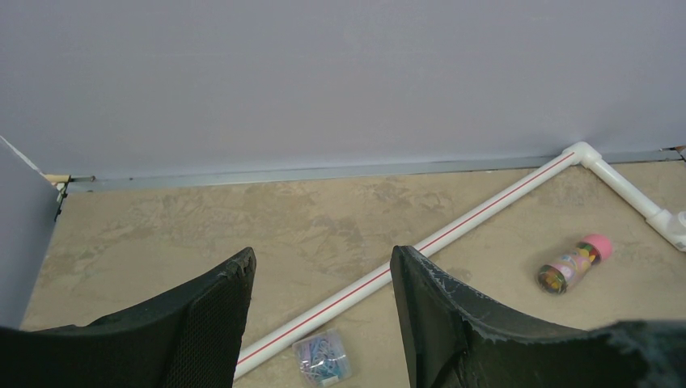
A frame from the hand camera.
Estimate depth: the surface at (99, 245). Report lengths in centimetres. 49.3 cm
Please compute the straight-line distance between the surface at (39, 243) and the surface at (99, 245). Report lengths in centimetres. 8.1 cm
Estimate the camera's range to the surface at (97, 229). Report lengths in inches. 19.9 in
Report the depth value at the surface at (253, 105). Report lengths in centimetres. 47.3 cm
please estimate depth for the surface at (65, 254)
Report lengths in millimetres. 482 mm
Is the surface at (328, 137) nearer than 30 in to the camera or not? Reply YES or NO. YES
